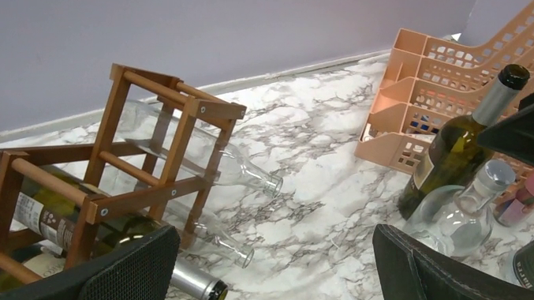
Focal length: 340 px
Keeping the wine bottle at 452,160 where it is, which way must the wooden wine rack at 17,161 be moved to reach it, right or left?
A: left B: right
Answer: B
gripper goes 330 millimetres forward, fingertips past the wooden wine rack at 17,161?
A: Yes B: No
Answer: A
